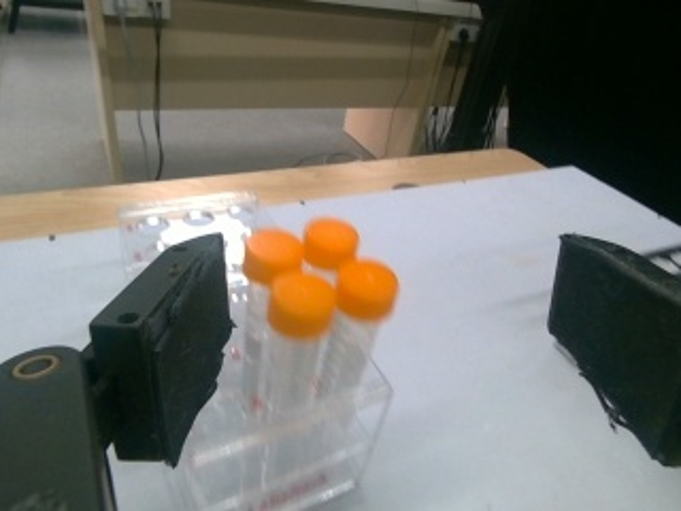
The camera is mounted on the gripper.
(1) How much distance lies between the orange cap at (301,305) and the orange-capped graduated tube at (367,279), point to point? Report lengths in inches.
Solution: 1.0 inches
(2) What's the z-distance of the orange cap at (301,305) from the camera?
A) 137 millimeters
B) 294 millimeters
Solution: A
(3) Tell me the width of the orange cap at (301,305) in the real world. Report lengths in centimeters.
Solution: 1.9 centimeters
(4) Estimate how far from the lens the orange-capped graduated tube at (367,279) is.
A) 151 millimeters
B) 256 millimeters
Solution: A
